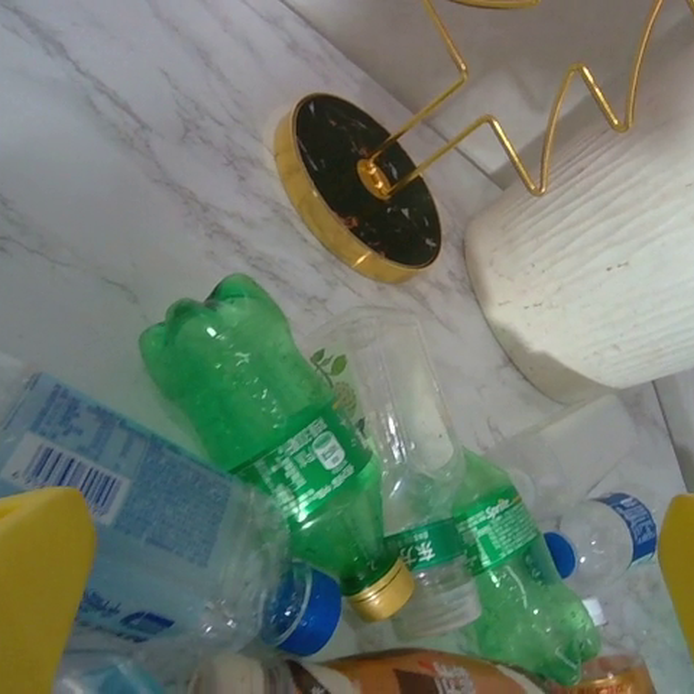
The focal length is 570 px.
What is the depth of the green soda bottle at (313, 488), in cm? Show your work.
True size ≈ 15.9 cm
Opposite edges: (187, 300), (396, 612)
Apparent size = √((396 - 187)² + (612 - 300)²) = 376 px
Distance = focal length · true size / apparent size = 570 · 15.9 / 376 = 24.1 cm
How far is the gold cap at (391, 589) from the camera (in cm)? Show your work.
True size ≈ 2.7 cm
Opposite edges: (359, 613), (411, 576)
Apparent size = √((411 - 359)² + (613 - 576)²) = 64 px
Distance = focal length · true size / apparent size = 570 · 2.7 / 64 = 24.0 cm
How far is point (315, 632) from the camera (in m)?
0.213
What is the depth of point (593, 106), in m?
0.581
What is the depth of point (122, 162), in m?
0.292
